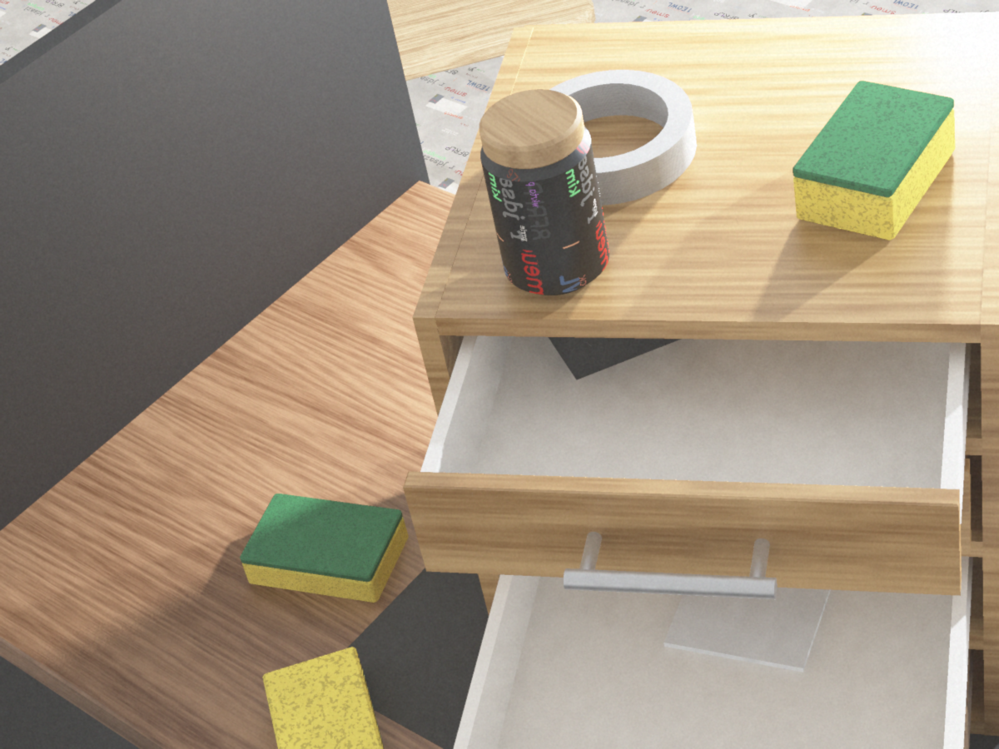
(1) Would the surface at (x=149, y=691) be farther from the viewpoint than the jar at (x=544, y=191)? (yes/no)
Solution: Yes
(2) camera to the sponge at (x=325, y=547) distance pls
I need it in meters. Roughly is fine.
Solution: Looks like 1.5 m.
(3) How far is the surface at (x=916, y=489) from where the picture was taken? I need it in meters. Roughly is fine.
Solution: Roughly 1.0 m.
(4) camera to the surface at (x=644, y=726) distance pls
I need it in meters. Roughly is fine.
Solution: I'd estimate 1.2 m.
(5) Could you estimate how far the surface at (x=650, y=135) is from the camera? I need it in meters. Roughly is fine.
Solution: Depth: 1.2 m.
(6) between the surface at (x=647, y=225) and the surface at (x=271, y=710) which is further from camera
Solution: The surface at (x=271, y=710), by depth.
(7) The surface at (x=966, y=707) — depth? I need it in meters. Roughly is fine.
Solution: Somewhere near 1.2 m.
